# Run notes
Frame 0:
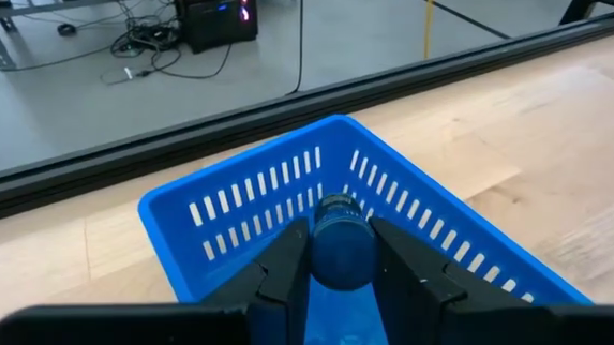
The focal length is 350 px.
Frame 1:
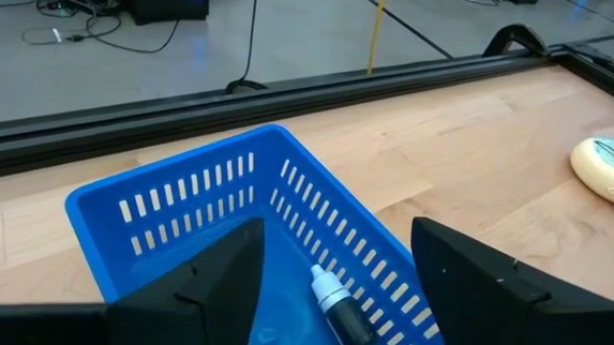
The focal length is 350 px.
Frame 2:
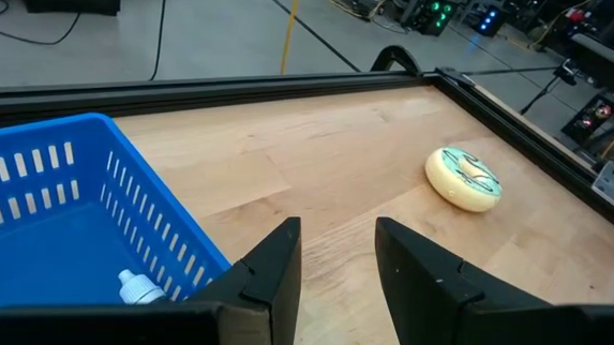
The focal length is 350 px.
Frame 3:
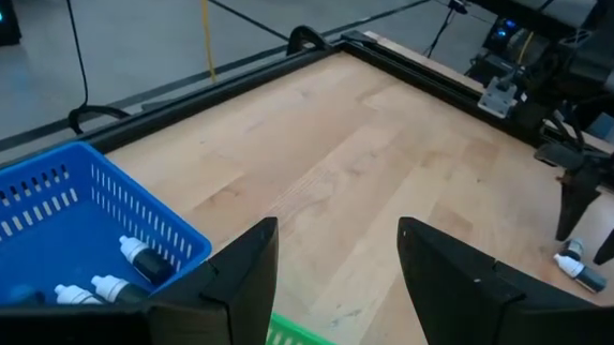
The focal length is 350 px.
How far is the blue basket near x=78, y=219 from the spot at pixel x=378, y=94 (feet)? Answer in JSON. {"estimate_ft": 1.5}
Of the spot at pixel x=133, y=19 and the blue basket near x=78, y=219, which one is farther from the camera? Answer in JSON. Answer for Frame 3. {"estimate": "spot at pixel x=133, y=19"}
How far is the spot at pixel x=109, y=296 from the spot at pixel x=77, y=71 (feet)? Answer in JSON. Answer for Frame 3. {"estimate_ft": 6.7}
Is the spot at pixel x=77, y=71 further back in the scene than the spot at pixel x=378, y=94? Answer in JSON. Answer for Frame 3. {"estimate": true}
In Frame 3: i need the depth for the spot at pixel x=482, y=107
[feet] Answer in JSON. {"estimate_ft": 2.0}
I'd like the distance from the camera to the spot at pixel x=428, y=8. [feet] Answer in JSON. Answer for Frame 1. {"estimate_ft": 10.4}
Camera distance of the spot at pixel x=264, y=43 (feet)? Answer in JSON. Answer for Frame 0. {"estimate_ft": 7.3}
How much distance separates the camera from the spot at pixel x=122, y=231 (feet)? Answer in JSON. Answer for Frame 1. {"estimate_ft": 0.6}
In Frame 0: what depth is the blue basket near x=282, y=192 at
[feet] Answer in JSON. {"estimate_ft": 0.6}
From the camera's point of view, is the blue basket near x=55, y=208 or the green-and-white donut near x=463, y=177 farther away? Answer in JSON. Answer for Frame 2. {"estimate": "green-and-white donut"}
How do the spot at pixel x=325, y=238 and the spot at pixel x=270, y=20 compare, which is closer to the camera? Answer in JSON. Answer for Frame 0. {"estimate": "spot at pixel x=325, y=238"}
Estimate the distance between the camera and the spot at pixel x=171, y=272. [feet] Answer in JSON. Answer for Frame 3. {"estimate_ft": 0.9}
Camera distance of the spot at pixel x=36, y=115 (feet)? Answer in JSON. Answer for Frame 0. {"estimate_ft": 5.5}
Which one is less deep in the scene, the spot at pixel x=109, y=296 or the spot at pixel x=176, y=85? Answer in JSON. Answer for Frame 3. {"estimate": "spot at pixel x=109, y=296"}
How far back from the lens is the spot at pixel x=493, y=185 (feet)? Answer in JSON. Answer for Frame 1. {"estimate_ft": 1.0}
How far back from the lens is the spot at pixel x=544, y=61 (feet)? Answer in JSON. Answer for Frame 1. {"estimate_ft": 1.6}
